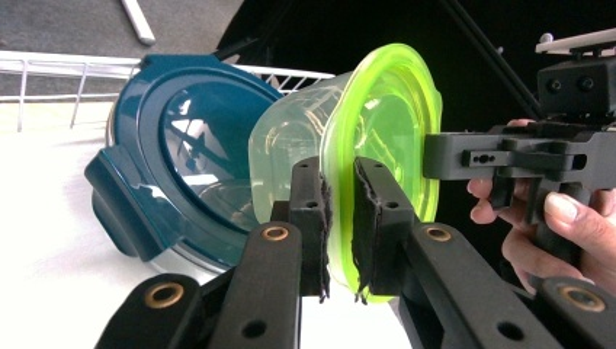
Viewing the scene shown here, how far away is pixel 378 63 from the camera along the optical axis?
125 millimetres

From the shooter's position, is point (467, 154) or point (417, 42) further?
point (417, 42)

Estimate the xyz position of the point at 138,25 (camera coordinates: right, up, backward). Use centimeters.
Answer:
(-86.5, 76.2, -159.7)

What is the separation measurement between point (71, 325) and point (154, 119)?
24.4cm

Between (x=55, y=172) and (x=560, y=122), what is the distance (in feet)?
1.541

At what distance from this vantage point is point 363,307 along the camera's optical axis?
1.809 ft

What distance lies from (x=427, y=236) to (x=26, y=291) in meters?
0.360

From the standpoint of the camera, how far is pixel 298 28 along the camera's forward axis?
52.53 inches

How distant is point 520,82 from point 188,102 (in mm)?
1037

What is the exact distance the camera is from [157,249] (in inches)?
5.39

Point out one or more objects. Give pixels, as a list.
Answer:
- white wire rack (66,67)

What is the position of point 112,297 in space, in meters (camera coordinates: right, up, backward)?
(-0.199, -0.125, -0.318)

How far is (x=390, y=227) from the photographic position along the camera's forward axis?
0.254ft

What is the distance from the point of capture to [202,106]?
204mm

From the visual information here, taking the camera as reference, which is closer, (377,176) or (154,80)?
(377,176)

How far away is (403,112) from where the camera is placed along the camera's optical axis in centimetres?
17.3

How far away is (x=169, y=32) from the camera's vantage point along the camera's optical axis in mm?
1768

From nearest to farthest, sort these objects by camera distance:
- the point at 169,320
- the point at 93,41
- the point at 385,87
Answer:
the point at 169,320 < the point at 385,87 < the point at 93,41
